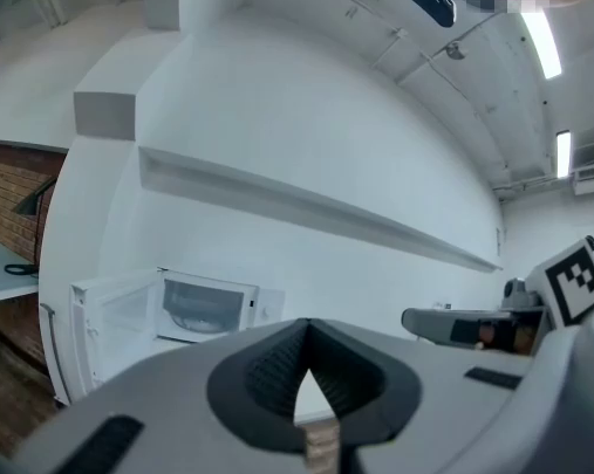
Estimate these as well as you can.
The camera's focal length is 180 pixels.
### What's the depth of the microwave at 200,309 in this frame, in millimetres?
599 mm.

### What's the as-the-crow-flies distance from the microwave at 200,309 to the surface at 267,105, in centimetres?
100.7 cm.

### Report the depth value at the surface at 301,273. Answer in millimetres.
971 mm.

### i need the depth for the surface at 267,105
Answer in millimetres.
805 mm.

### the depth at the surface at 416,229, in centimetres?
112.2 cm.

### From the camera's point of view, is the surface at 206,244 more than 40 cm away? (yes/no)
Yes.

